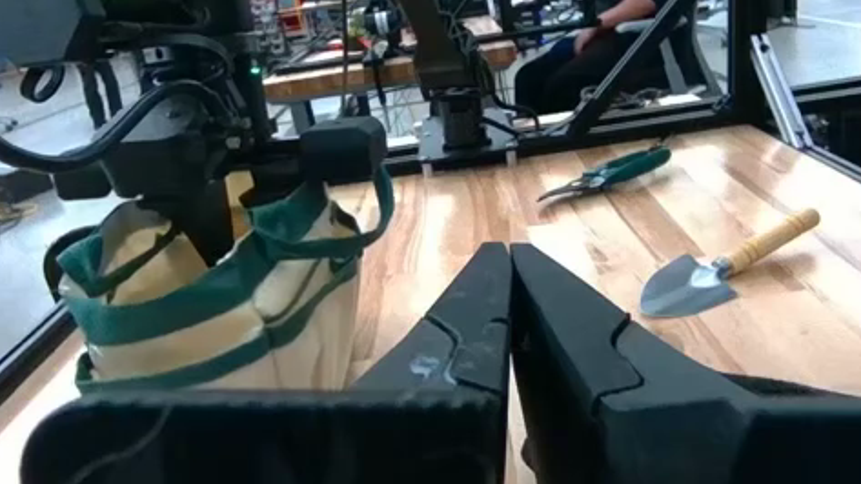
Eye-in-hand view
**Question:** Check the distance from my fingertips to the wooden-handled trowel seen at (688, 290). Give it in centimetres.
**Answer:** 39.1 centimetres

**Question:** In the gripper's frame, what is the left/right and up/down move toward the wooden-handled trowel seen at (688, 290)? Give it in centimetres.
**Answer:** right: 16.9 centimetres, down: 18.1 centimetres

